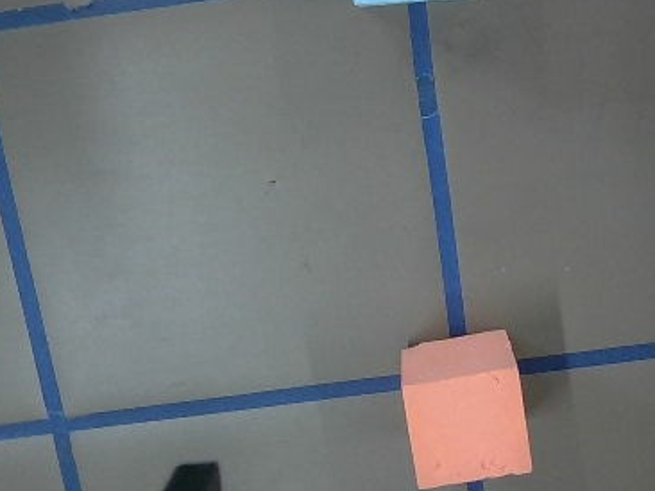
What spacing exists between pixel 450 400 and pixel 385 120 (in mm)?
156

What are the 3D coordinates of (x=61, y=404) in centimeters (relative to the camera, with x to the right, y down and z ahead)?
(-15.9, 9.4, 52.8)

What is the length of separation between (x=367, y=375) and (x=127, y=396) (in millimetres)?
145

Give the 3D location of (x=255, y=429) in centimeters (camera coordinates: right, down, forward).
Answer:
(-4.3, 11.0, 52.0)

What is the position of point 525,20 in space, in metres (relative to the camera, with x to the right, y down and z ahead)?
(0.108, -0.123, 0.437)

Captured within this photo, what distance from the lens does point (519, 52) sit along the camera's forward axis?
0.442 metres

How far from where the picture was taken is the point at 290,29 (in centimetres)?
45.2

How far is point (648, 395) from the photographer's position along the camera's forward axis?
0.488 m

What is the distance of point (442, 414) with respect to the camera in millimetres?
437

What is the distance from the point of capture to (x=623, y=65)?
437mm

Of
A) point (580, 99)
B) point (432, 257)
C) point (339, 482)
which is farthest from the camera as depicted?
point (339, 482)

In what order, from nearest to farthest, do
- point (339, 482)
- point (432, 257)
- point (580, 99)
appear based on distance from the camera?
point (580, 99), point (432, 257), point (339, 482)

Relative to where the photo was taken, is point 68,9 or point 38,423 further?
point 38,423

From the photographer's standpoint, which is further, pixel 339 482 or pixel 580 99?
pixel 339 482

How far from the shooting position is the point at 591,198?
0.459m

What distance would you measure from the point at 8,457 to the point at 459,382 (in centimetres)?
29.0

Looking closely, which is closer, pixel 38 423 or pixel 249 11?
pixel 249 11

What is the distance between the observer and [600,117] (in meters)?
0.446

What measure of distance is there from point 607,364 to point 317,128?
0.724 ft

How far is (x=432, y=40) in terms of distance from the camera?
0.445 metres

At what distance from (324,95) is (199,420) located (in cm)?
21.2

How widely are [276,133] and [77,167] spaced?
0.115 meters

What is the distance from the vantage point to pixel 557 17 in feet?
1.425
